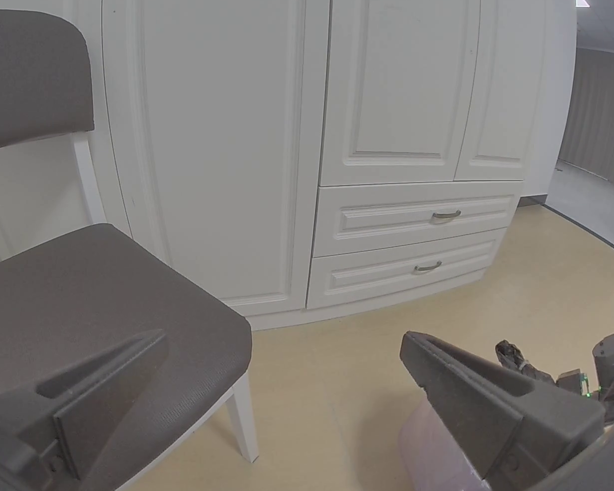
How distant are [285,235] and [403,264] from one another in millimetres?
389

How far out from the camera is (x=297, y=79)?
1.319 feet

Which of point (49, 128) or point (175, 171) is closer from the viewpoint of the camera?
point (49, 128)

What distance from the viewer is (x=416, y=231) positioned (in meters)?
0.70

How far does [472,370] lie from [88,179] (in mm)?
513

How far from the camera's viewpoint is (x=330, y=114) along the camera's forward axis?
0.46m

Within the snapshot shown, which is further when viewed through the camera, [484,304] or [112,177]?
[484,304]

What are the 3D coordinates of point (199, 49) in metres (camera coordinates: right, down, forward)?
(-0.173, -0.318, 0.325)

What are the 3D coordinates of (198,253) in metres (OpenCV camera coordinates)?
(-0.236, 0.021, 0.540)

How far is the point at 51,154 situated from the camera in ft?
1.06

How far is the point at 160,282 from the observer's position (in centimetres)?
26.7

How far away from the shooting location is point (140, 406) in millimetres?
155

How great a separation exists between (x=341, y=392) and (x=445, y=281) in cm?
56.0

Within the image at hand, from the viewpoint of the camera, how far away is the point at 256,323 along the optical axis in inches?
28.69

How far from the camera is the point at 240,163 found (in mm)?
460

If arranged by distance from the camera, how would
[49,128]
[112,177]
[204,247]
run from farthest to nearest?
[204,247] → [112,177] → [49,128]

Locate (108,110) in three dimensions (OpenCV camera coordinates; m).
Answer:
(-0.341, -0.225, 0.329)

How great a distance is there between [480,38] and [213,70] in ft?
2.08

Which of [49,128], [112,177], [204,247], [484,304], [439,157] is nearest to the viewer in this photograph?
[49,128]

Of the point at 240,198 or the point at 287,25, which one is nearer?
the point at 287,25

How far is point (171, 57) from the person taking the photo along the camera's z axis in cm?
31.8

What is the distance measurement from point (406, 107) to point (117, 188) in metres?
0.62

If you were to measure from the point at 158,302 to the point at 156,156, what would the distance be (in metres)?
0.30
